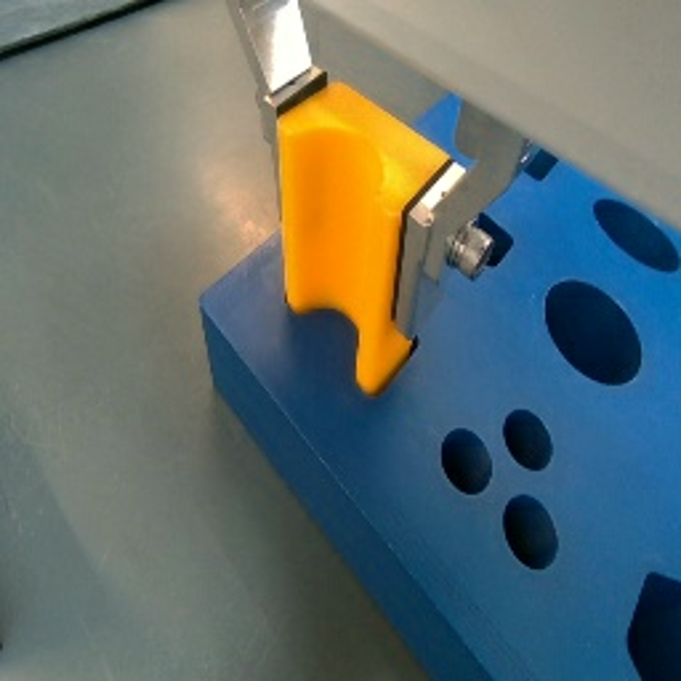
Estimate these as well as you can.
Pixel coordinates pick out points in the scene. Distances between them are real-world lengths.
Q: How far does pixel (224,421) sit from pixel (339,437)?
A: 0.074 m.
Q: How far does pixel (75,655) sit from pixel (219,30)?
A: 0.351 m.
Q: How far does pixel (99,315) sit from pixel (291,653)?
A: 0.157 m.
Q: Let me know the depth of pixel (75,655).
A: 0.151 m.
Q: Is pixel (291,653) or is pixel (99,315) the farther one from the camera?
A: Pixel (99,315).
